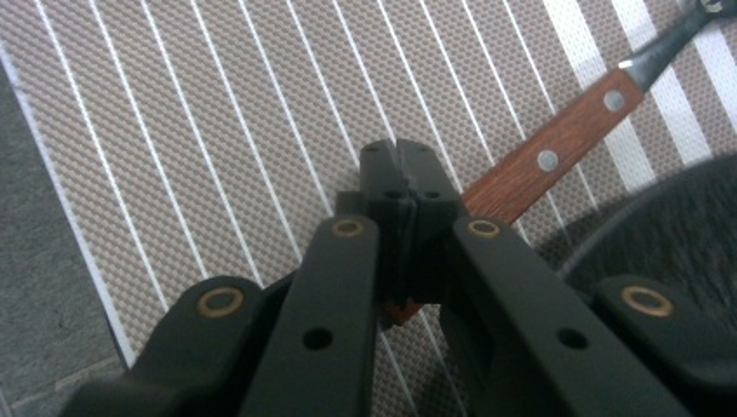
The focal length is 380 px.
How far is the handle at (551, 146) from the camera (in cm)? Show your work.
Actual span ≈ 1.3 cm
Endpoints: (538, 132), (571, 168)
Span in pixels = √((571 - 538)² + (168 - 132)²) = 49 px
Distance from the camera = focal length · actual span / span in pixels = 380 · 1.3 / 49 = 10.1 cm
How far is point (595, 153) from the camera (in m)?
0.116
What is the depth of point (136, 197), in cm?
9.9
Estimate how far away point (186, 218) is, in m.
0.100
